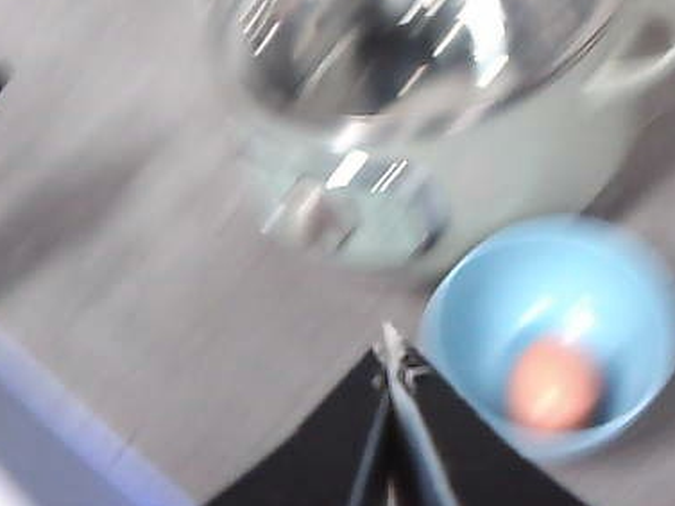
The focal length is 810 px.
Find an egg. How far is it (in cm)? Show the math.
Location: (554, 387)
Endpoints: (535, 435), (571, 345)
Span in pixels = sqrt((571 - 535)**2 + (435 - 345)**2) = 97 px
True span ~ 4.8 cm
Distance from the camera = focal length * true span / span in pixels = 810 * 4.8 / 97 = 40.1 cm
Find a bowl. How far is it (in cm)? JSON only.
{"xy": [631, 303], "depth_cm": 42.0}
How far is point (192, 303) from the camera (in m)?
0.523
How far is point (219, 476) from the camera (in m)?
0.443
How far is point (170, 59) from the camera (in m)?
0.694
